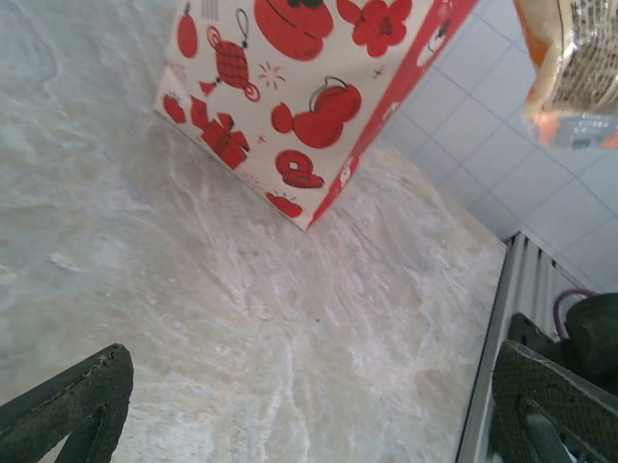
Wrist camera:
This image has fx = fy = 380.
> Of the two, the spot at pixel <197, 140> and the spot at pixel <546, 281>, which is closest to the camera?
the spot at pixel <197, 140>
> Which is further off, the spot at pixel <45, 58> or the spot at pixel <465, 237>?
the spot at pixel <465, 237>
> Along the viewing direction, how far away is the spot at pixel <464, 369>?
384 millimetres
